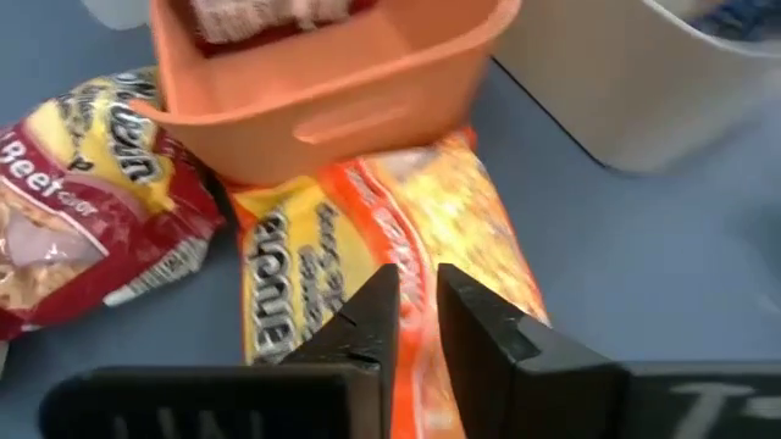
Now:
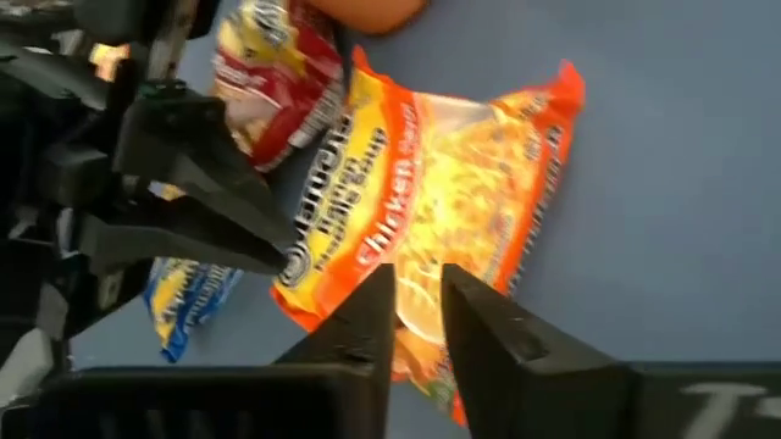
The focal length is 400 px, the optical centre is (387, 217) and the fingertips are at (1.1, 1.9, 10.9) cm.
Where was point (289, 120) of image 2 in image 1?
[116, 271]
